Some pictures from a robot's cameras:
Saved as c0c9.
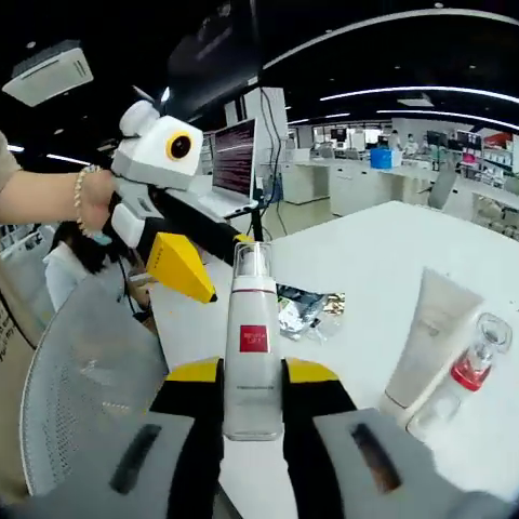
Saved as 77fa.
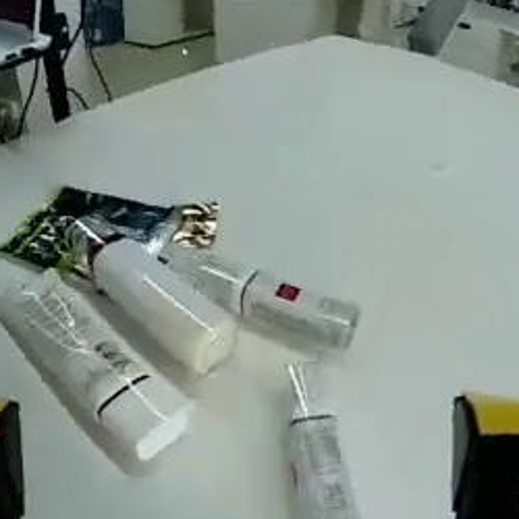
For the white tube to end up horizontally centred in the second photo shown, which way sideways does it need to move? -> Right
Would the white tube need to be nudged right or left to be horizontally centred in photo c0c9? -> Left
